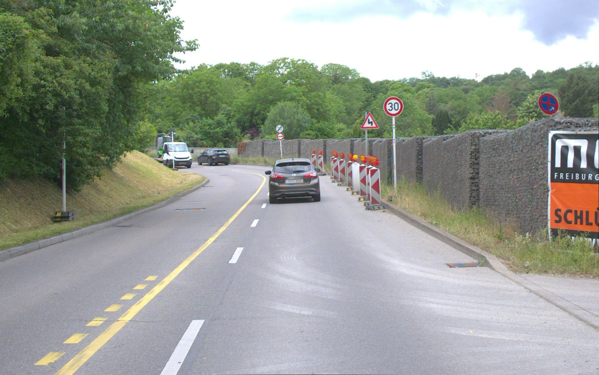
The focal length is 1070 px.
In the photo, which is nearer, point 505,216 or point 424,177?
point 505,216

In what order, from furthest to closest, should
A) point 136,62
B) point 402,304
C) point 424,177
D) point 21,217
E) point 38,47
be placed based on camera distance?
1. point 424,177
2. point 136,62
3. point 21,217
4. point 38,47
5. point 402,304

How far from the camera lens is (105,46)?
91.1 feet

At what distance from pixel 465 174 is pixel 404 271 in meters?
10.1

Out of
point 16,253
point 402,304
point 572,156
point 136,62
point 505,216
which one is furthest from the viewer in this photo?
point 136,62

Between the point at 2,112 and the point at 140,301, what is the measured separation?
11.3 meters

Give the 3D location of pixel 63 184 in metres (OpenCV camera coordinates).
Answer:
(-7.10, 0.02, 32.46)

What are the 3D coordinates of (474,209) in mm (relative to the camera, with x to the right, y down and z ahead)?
(3553, 523, 21516)

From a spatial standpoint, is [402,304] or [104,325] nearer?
[104,325]

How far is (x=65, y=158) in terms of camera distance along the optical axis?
30616mm

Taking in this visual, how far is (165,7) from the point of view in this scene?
102ft

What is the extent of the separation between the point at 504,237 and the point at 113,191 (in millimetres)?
23009

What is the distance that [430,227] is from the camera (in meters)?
22.9

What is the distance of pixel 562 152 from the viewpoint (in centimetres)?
1544

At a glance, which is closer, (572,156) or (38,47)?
(572,156)

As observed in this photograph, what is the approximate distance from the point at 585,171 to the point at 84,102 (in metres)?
16.5

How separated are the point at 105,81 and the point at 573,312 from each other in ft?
60.3

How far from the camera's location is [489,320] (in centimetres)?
1053

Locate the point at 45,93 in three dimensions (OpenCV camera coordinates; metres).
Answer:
(-5.87, -2.08, 24.87)

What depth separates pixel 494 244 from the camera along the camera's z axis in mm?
17065

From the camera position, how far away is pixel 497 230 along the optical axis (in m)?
18.7

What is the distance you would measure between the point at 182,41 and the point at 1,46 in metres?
12.4

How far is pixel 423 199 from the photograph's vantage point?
90.7 feet
